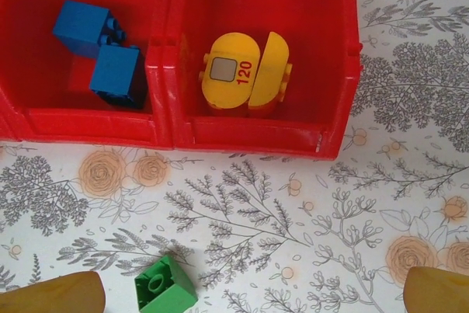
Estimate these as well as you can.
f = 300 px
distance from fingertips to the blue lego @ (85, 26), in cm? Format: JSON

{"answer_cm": 24.9}

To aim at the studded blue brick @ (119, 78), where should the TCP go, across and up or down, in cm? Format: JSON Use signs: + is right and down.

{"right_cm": -10.1, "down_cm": -3.7}

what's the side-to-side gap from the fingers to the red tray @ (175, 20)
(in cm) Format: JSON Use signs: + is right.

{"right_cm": -4.8}

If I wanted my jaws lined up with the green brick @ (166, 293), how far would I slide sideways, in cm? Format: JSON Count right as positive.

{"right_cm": -5.8}

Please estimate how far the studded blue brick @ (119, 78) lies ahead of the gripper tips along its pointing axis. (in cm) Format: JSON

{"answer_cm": 17.1}

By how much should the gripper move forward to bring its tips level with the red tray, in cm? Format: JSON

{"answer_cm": 14.2}

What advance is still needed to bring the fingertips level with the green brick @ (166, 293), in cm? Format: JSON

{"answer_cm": 8.3}

